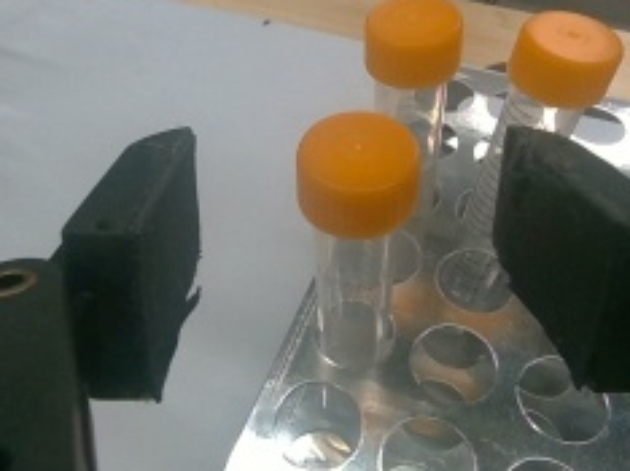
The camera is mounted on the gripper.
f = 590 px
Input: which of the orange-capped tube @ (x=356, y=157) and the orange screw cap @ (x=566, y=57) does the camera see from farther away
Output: The orange screw cap is more distant.
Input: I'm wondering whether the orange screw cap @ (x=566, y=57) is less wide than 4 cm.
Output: yes
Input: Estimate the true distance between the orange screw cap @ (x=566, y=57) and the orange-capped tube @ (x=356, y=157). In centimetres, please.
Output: About 5.2 cm.
